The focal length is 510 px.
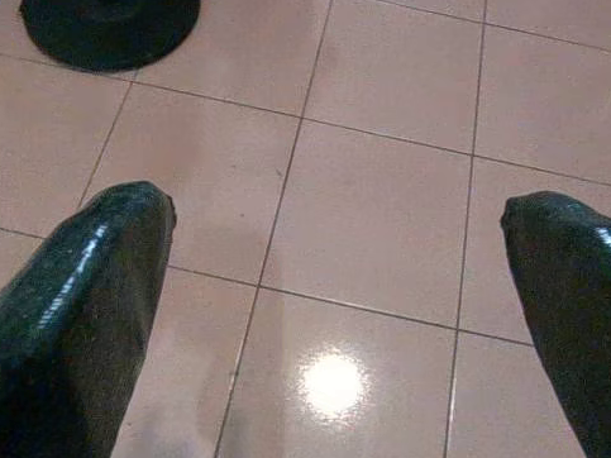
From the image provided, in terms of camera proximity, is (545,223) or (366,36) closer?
(545,223)

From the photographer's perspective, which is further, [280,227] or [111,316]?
[280,227]

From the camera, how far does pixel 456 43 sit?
92.4 centimetres

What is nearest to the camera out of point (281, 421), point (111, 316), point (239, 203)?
point (111, 316)

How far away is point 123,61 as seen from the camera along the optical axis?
0.852 metres

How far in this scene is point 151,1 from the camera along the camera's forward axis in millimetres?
885

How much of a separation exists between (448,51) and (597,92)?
27.6 centimetres

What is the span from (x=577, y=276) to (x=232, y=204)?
0.739m

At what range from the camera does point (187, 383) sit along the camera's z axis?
0.695 metres

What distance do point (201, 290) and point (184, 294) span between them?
25 mm

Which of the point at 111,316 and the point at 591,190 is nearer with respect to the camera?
the point at 111,316

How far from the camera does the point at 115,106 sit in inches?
33.12

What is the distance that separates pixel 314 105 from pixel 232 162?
172mm

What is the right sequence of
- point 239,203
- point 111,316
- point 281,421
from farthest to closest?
point 239,203 > point 281,421 > point 111,316

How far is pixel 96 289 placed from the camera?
6.6 centimetres

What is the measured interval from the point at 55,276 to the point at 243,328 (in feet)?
2.227

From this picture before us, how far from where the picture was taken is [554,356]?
0.083 m

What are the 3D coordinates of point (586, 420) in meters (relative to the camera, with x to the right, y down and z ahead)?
(0.041, 0.028, 0.075)

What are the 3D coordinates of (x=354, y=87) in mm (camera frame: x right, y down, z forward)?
(85, -244, 877)

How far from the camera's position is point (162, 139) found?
826 millimetres

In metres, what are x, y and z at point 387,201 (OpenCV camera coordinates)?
(0.129, -0.043, 0.811)

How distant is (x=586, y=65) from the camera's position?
91.8 cm

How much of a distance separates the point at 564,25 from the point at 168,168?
77.5cm
